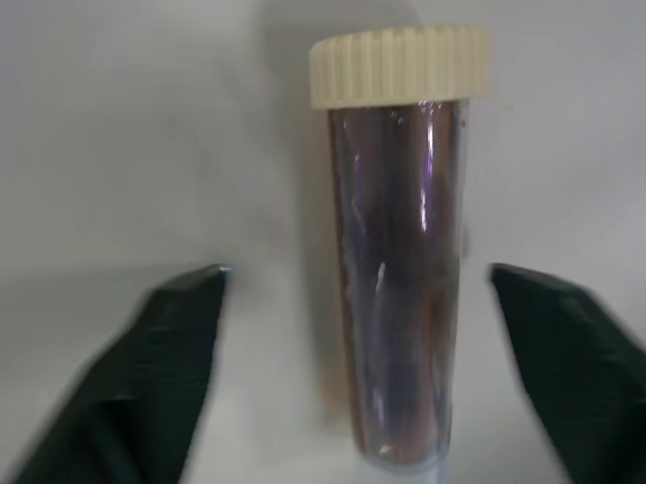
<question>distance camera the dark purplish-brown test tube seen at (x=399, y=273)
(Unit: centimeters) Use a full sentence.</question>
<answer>From the lens, the dark purplish-brown test tube seen at (x=399, y=273) is about 8.5 cm away.</answer>
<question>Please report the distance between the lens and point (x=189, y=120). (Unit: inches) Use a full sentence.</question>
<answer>The distance between the lens and point (x=189, y=120) is 3.7 in.</answer>
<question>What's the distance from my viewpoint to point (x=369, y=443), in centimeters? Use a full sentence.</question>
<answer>Point (x=369, y=443) lies at roughly 10.8 cm from the camera.</answer>
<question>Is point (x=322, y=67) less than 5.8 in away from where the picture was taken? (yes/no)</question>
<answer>Yes</answer>
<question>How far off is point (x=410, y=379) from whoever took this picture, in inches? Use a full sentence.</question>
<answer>The depth of point (x=410, y=379) is 3.7 in.</answer>
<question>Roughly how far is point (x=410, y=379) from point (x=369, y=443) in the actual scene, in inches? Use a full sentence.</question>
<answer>The distance from point (x=410, y=379) to point (x=369, y=443) is 1.1 in.</answer>
